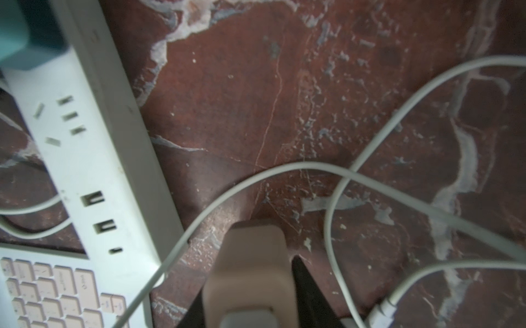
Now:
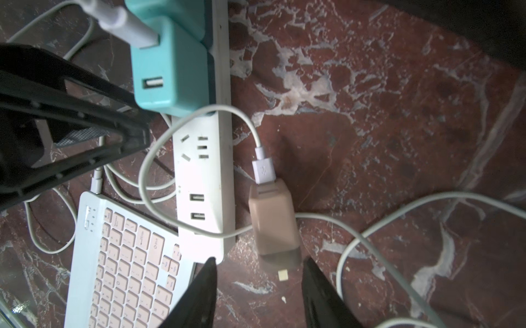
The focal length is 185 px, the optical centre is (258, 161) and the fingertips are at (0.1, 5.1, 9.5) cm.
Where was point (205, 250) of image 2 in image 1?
[134, 270]
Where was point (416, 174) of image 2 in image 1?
[404, 58]
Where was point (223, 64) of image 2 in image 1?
out of view
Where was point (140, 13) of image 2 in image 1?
out of view
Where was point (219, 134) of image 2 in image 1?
[91, 85]
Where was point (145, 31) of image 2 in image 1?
out of view
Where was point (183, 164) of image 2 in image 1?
[54, 155]
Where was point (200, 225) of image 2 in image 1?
[114, 239]
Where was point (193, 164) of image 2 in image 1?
[67, 148]
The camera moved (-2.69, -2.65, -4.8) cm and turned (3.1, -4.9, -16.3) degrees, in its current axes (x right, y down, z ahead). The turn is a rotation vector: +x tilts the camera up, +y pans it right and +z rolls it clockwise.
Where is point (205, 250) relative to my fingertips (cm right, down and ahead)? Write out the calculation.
In image 1: (134, 270)
Lens distortion: small
Without the rotation = (134, 270) rotated by (-3.1, 4.9, 16.3) degrees = (127, 241)
Shift in x = 127 - 205 = -78 px
Pixels from centre = 127 - 258 = -131 px
Depth = (focal length * move right - pixels from centre * move ahead) / shift = (185 * (-2.69) - (-131) * (-4.8)) / (-78) = (-497.65 - 628.8) / (-78) = -1126.45 / (-78) = 14.4 cm
Right of the camera ~ -4.2 cm
Down from the camera ~ 6.5 cm
Offset = (right, down, depth) - fingertips = (-4.2, 6.5, 14.4) - (0.1, 5.1, 9.5) = (-4.3, 1.4, 4.9) cm
Between the fingers? no
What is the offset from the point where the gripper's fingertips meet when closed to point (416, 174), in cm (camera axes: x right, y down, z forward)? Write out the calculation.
In image 1: (404, 58)
Lens distortion: small, but non-square pixels can throw off triangulation
Estimated depth ~ 12.7 cm
Right of the camera = (x - centre x) * depth / focal length = (416 - 258) * 12.7 / 185 = 10.8 cm
Down from the camera = (y - centre y) * depth / focal length = (174 - 161) * 12.7 / 185 = 0.9 cm
Offset = (right, down, depth) - fingertips = (10.8, 0.9, 12.7) - (0.1, 5.1, 9.5) = (10.7, -4.2, 3.2) cm
Between the fingers? no
